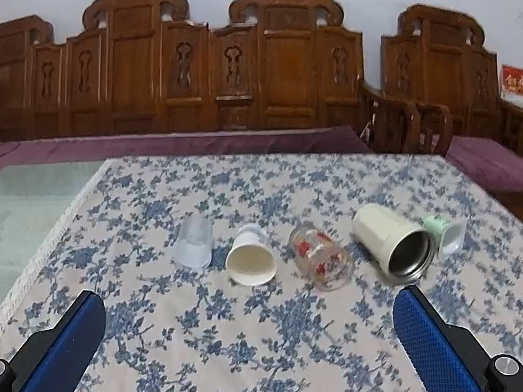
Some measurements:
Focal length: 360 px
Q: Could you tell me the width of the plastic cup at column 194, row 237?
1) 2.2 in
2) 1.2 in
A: 1
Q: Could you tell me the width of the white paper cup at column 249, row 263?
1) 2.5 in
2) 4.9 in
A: 1
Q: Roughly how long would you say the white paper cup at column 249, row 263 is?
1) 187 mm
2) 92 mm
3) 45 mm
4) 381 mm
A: 2
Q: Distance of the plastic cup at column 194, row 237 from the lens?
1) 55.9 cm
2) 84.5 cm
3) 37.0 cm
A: 1
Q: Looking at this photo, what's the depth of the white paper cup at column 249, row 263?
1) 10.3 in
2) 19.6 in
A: 2
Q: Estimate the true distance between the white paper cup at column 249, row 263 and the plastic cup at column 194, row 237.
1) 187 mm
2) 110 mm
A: 2
